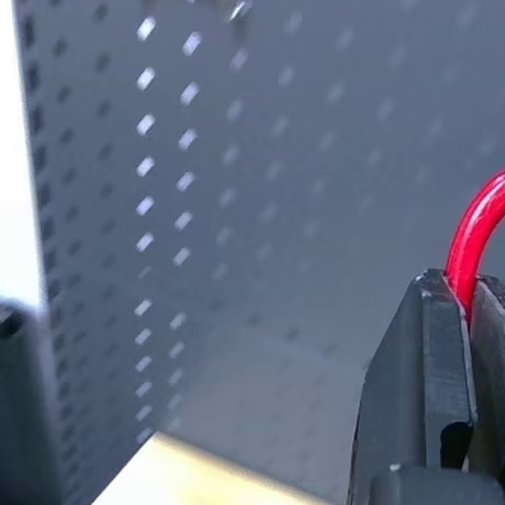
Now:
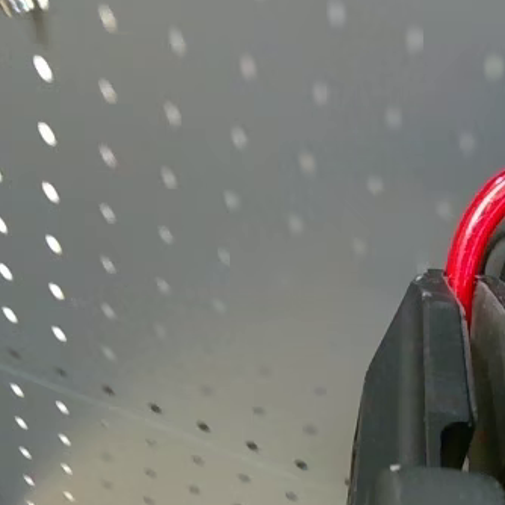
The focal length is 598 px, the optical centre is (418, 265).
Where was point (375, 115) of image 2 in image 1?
[487, 86]
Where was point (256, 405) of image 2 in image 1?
[376, 323]
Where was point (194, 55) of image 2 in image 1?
[355, 46]
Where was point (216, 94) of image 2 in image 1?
[369, 74]
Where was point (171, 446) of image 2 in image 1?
[302, 363]
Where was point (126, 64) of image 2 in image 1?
[303, 54]
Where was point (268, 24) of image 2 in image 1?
[412, 22]
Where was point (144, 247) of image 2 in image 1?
[300, 194]
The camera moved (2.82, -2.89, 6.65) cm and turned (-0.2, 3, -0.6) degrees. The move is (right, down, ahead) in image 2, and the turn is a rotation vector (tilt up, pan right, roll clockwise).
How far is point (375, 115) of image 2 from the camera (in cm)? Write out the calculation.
Same point in image 1: (487, 86)
Lens distortion: small
Without the rotation = (487, 86) rotated by (0.2, -3, 0.6) degrees = (457, 85)
Shift in x = 457 − 375 = 82 px
Pixels from centre = 457 − 418 = 39 px
Depth = (focal length × move right − pixels from centre × move ahead) ÷ shift = (598 × 2.82 − 39 × 6.65) ÷ 82 = (1686.36 − 259.35) ÷ 82 = 1427.01 ÷ 82 = 17.4 cm
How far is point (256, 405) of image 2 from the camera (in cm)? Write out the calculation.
Same point in image 1: (376, 323)
Lens distortion: small
Without the rotation = (376, 323) rotated by (0.2, -3, 0.6) degrees = (344, 321)
Shift in x = 344 − 256 = 88 px
Pixels from centre = 344 − 418 = -74 px
Depth = (focal length × move right − pixels from centre × move ahead) ÷ shift = (598 × 2.82 − (-74) × 6.65) ÷ 88 = (1686.36 − (-492.1)) ÷ 88 = 2178.46 ÷ 88 = 24.8 cm
